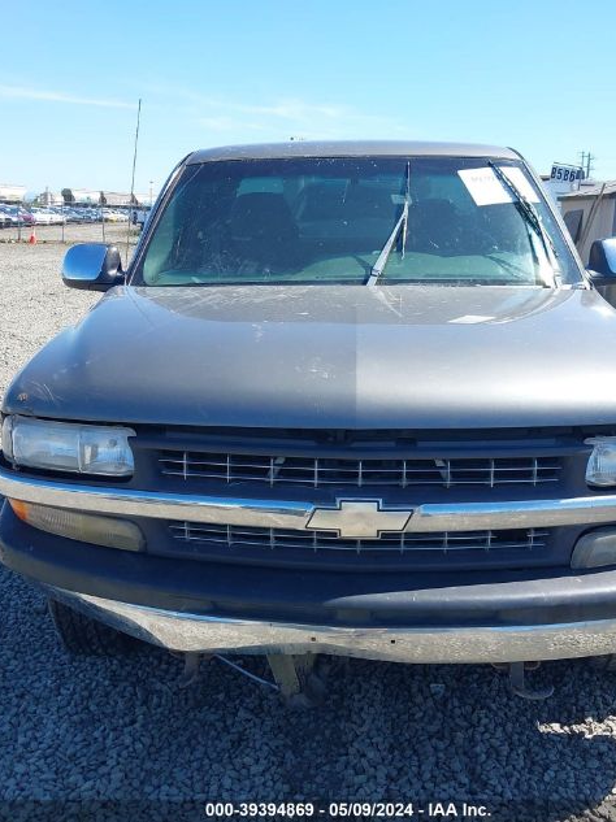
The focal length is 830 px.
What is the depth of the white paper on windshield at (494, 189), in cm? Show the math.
Opposite edges: (457, 171), (540, 201)
Actual span ≈ 39.9 cm
Span in the image = √((540 - 457)² + (201 - 171)²) = 88 px
Depth = focal length · actual span / span in the image = 830 · 39.9 / 88 = 376.3 cm
